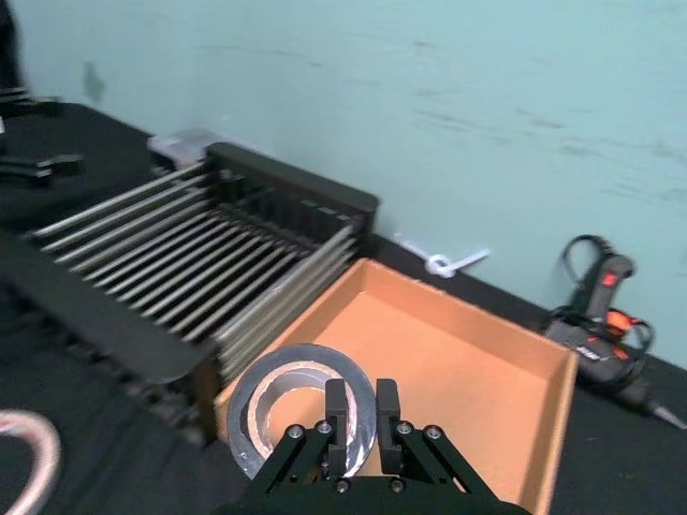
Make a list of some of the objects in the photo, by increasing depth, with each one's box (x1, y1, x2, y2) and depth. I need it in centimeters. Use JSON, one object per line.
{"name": "black soldering tool", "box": [545, 235, 687, 429], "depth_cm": 34.7}
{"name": "orange cardboard box", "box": [264, 260, 576, 515], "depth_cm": 34.9}
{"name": "black roller conveyor", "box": [0, 144, 378, 439], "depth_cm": 39.6}
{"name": "white plastic strap", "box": [395, 234, 491, 278], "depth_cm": 47.3}
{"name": "clear plastic container", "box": [148, 128, 228, 171], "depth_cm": 55.3}

